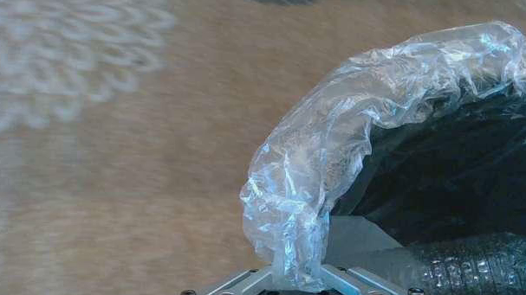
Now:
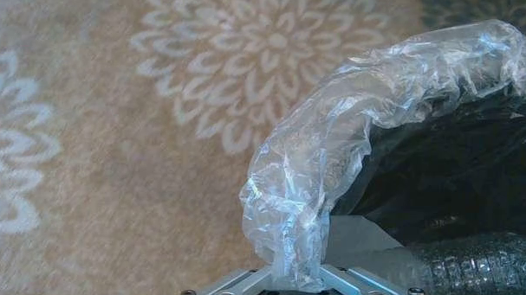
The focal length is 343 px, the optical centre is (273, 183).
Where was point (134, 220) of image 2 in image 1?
out of view
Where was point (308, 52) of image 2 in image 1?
[61, 10]
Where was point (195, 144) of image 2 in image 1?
out of view
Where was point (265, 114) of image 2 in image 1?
[28, 82]
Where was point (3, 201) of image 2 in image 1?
out of view
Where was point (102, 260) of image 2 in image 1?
out of view
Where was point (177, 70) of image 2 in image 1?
out of view
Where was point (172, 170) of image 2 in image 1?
out of view
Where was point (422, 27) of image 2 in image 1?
out of view
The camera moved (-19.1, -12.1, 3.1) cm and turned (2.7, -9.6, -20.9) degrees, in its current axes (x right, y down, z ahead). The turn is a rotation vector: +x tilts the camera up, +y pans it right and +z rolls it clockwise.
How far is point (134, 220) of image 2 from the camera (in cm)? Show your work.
In image 1: out of view, so can't triangulate
Depth by eye ≈ 43.9 cm
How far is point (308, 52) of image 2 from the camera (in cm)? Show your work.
In image 1: (61, 10)
Lens distortion: small
Corrected for the turn = (61, 10) rotated by (-2.7, 9.6, 20.9) degrees = (200, -8)
Disparity in x = 200 - 308 = -108 px
Pixels from centre = 200 - 273 = -73 px
Depth = (focal length * move right - pixels from centre * move ahead) / disparity = (343 * (-19.1) - (-73) * 3.1) / (-108) = (-6551.3 - (-226.3)) / (-108) = -6325 / (-108) = 58.6 cm
